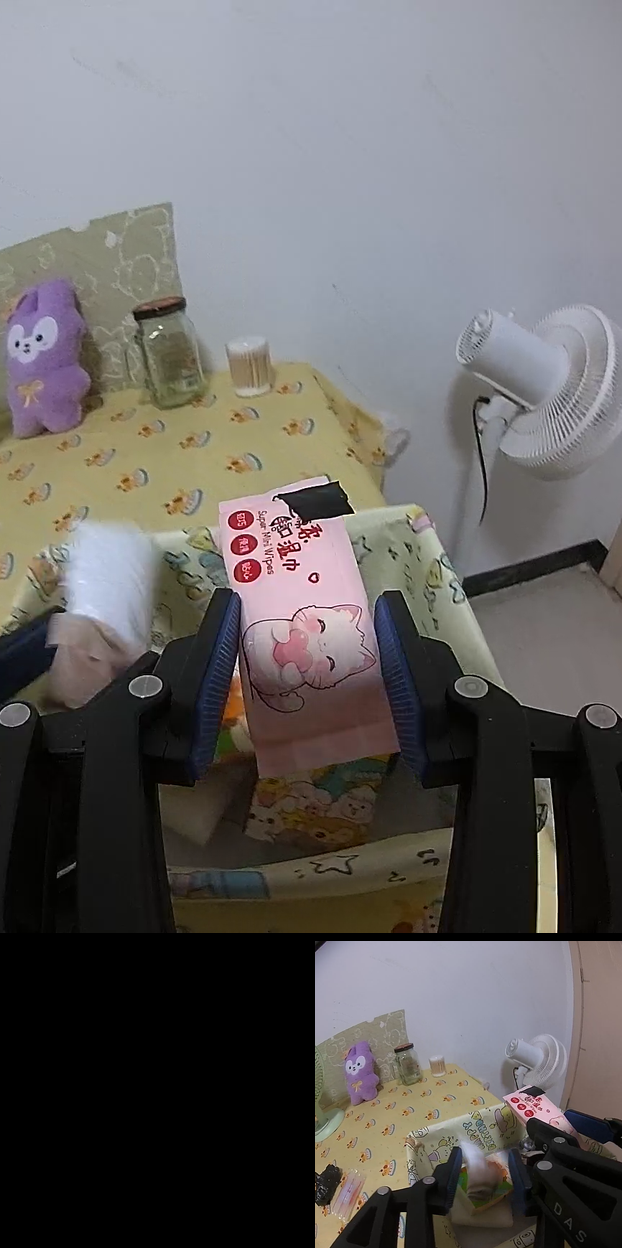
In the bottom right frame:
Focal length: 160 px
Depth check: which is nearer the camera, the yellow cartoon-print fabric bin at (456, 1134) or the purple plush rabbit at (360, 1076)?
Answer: yellow cartoon-print fabric bin
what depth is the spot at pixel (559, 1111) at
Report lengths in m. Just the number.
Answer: 0.130
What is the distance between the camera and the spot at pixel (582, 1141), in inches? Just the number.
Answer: 4.4
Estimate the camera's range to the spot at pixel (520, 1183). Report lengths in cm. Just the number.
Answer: 6.9
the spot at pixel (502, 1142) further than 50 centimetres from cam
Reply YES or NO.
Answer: NO
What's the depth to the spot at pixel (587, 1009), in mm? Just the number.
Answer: 670
